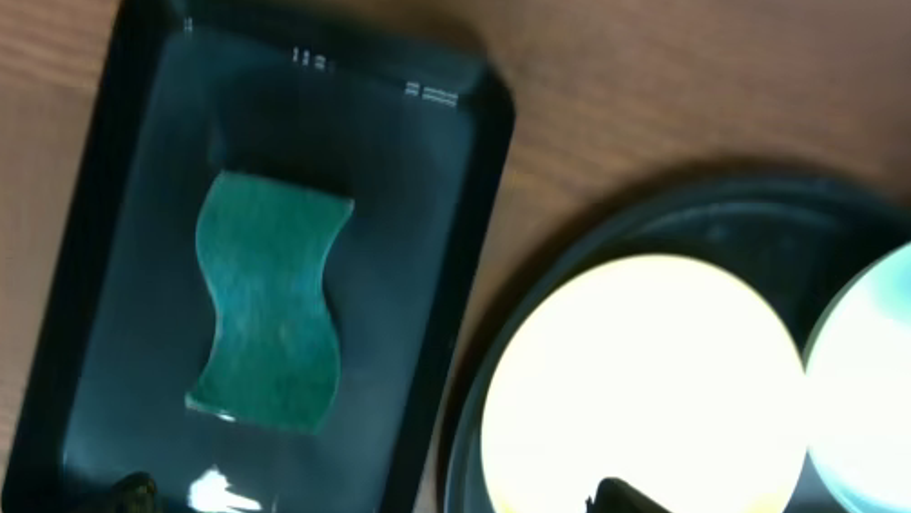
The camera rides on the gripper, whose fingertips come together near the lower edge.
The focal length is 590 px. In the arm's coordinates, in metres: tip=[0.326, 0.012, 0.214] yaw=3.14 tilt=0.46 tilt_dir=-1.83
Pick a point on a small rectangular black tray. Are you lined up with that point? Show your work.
Small rectangular black tray: pixel (256, 87)
Where the gripper would land: (322, 362)
Error right in the image ≈ -0.034 m
Error up in the image ≈ 0.139 m
Image right, in the arm's axes = (cos(yaw), sin(yaw)) = (cos(3.14), sin(3.14)) = (-1.000, 0.002)
Image up, in the arm's axes = (-sin(yaw), cos(yaw)) = (-0.002, -1.000)
Move = error right * image right + error up * image up = -0.034 * (-1.000, 0.002) + 0.139 * (-0.002, -1.000) = (0.034, -0.139) m
Goal = tip + move = (0.326, 0.012) + (0.034, -0.139) = (0.360, -0.127) m
Length of the move = sqrt(0.034^2 + (-0.139)^2) = 0.143 m
Lined up (within 0.02 m)? 0.143 >= 0.02, so no
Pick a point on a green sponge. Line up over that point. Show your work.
Green sponge: pixel (272, 222)
Where the gripper would land: (322, 362)
Error right in the image ≈ -0.024 m
Error up in the image ≈ 0.067 m
Image right, in the arm's axes = (cos(yaw), sin(yaw)) = (cos(3.14), sin(3.14)) = (-1.000, 0.002)
Image up, in the arm's axes = (-sin(yaw), cos(yaw)) = (-0.002, -1.000)
Move = error right * image right + error up * image up = -0.024 * (-1.000, 0.002) + 0.067 * (-0.002, -1.000) = (0.024, -0.067) m
Goal = tip + move = (0.326, 0.012) + (0.024, -0.067) = (0.350, -0.055) m
Length of the move = sqrt(0.024^2 + (-0.067)^2) = 0.071 m
Lined up to begin with (within 0.02 m)? 0.071 >= 0.02, so no
